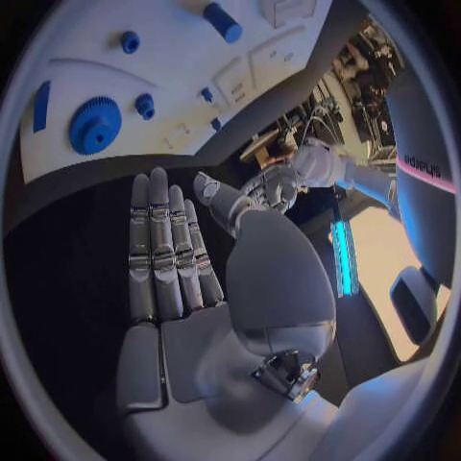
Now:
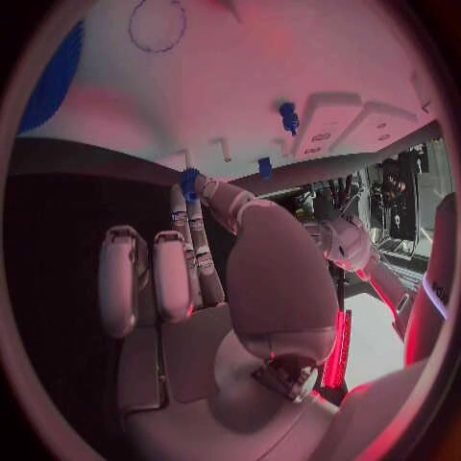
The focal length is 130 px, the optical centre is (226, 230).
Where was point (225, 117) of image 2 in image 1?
[177, 115]
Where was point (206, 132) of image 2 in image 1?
[172, 125]
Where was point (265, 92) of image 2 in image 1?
[189, 95]
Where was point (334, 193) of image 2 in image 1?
[304, 120]
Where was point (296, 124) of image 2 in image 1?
[211, 97]
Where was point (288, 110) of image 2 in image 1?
[205, 93]
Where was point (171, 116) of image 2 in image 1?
[154, 127]
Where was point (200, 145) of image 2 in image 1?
[171, 133]
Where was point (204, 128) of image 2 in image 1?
[169, 124]
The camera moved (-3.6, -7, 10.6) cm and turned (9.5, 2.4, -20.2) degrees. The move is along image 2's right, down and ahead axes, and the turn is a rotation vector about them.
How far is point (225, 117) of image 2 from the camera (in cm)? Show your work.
Same point in image 1: (177, 115)
Lens distortion: too large to triangulate
Estimated depth ~ 9.2 cm
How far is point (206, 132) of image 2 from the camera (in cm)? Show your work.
Same point in image 1: (172, 125)
Lens distortion: too large to triangulate
Estimated depth ~ 10.4 cm
